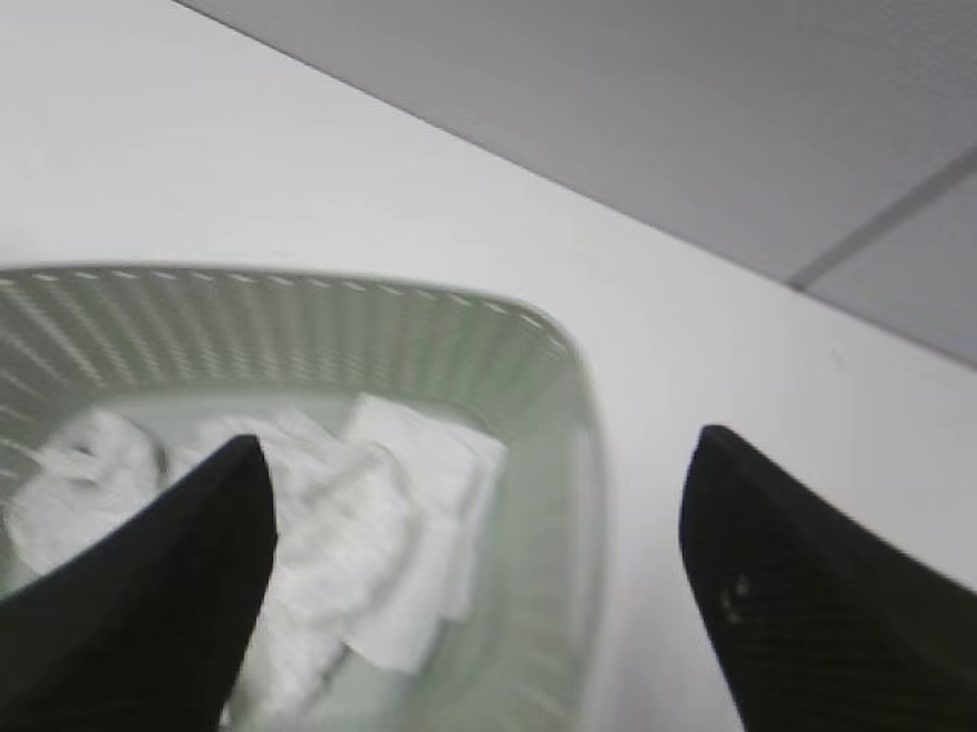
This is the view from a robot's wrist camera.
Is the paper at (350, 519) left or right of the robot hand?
left
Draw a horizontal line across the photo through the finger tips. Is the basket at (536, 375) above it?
yes
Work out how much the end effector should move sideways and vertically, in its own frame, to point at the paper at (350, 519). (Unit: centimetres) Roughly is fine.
5 to the left / 10 down
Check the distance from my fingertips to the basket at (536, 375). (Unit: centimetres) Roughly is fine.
11
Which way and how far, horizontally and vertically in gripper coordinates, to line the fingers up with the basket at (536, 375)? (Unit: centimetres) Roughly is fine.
2 to the right / 3 down
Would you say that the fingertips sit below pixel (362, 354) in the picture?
yes
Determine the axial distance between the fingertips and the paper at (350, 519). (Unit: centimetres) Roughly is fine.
12
